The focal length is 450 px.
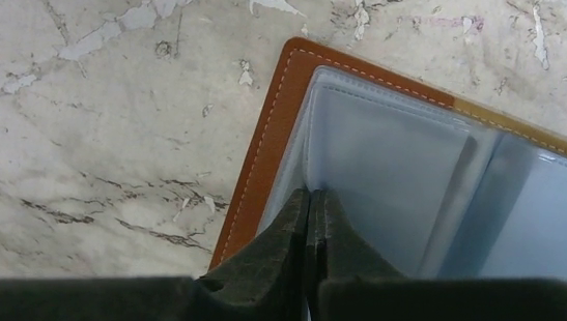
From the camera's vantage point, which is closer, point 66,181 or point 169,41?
point 169,41

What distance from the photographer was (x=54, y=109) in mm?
176

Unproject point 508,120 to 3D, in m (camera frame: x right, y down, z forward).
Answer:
(0.074, -0.013, 0.139)

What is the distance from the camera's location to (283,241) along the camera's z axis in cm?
9.9

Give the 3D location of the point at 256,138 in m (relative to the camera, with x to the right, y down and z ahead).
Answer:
(-0.009, -0.008, 0.161)

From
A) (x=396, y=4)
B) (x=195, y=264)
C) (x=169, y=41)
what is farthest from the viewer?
(x=195, y=264)

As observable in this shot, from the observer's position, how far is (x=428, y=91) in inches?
5.59

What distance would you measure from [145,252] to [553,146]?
156mm

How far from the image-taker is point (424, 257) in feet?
0.524

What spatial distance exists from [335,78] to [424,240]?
66 mm

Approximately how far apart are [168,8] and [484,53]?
0.105 m

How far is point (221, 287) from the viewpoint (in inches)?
2.98

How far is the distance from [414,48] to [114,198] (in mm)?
125

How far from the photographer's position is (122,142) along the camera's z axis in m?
0.174

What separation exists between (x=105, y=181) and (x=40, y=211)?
3.3 cm

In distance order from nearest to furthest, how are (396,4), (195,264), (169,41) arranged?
(396,4), (169,41), (195,264)

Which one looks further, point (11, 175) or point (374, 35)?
point (11, 175)

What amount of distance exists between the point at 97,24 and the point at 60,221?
3.18 inches

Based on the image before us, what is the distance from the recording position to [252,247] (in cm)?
9.7

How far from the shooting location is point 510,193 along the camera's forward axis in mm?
145

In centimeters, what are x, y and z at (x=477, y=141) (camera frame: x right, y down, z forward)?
(6.4, -0.6, 14.3)

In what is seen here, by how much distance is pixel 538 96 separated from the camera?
0.444 ft

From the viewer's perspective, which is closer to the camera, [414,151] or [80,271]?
[414,151]
